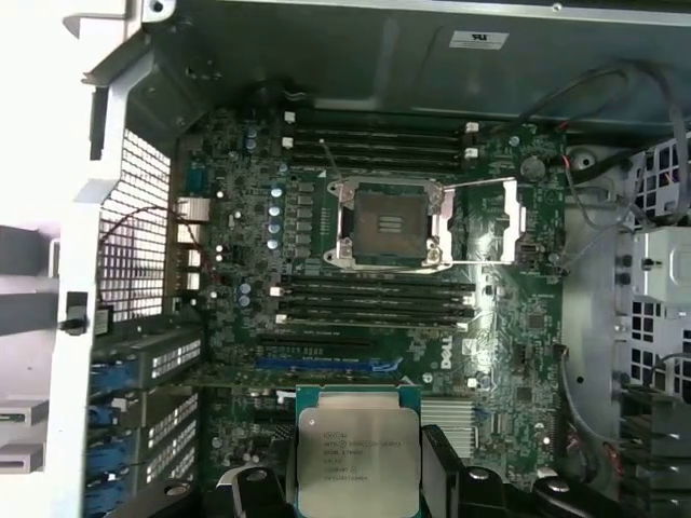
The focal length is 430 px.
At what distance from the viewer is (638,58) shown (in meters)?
0.246

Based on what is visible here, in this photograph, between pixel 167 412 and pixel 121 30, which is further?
pixel 167 412

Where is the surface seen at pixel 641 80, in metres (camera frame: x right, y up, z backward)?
(0.190, 0.118, -0.271)

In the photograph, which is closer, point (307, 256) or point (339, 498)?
point (339, 498)

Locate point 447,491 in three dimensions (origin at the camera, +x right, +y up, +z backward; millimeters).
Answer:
(26, -59, -109)

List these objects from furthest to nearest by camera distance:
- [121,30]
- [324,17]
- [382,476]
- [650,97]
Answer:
[650,97]
[324,17]
[121,30]
[382,476]

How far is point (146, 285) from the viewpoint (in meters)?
0.277

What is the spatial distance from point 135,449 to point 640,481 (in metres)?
0.313

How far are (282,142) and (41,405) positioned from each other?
0.284m

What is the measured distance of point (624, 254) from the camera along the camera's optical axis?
14.20 inches

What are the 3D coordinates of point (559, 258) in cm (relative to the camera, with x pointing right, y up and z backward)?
(17.3, 0.5, -34.4)

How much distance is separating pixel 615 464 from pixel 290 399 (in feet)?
0.893

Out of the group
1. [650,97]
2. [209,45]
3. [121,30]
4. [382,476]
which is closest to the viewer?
[382,476]

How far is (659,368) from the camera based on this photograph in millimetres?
319

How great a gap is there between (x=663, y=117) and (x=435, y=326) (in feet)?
0.793

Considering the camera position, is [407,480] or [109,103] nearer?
[407,480]

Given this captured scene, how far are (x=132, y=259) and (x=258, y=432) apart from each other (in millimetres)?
168

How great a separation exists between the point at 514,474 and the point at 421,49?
320 millimetres

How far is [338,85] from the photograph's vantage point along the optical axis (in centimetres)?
30.8

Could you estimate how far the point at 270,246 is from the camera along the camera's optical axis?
33.2cm

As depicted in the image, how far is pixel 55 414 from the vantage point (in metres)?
0.187

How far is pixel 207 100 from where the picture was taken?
294 mm

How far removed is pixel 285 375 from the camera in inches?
11.68
